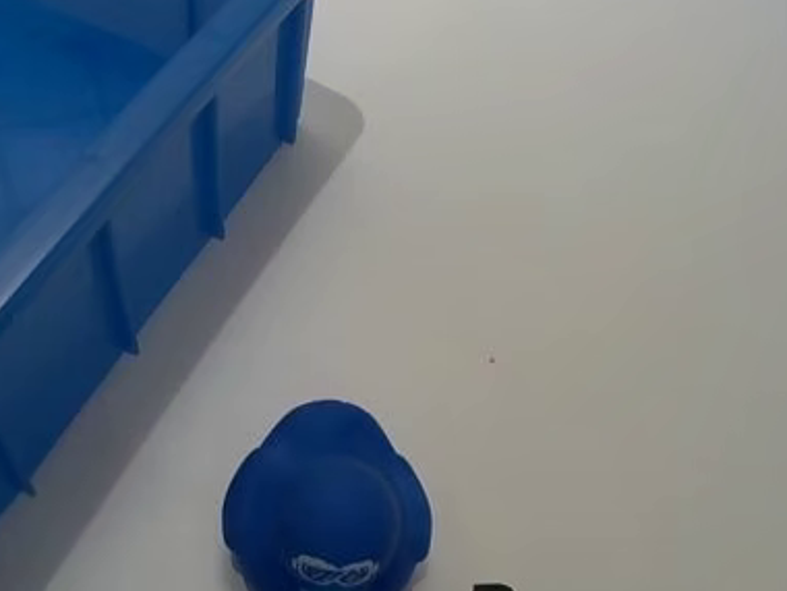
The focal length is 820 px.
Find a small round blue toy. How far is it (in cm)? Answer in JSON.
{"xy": [328, 517], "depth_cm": 16.3}
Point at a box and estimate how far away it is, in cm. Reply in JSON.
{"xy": [135, 185], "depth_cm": 17.5}
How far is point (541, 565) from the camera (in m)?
0.205
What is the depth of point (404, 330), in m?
0.238
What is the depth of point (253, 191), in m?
0.261
